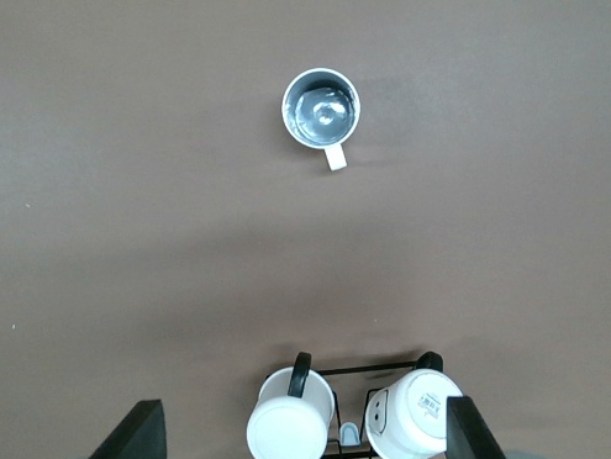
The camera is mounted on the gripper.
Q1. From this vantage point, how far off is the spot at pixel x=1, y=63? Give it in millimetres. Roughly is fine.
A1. 612mm

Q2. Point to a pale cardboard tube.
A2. not in frame

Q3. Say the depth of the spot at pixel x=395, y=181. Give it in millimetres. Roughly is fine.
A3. 591mm

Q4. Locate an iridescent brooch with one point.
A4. not found

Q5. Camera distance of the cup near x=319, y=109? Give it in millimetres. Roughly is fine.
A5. 561mm

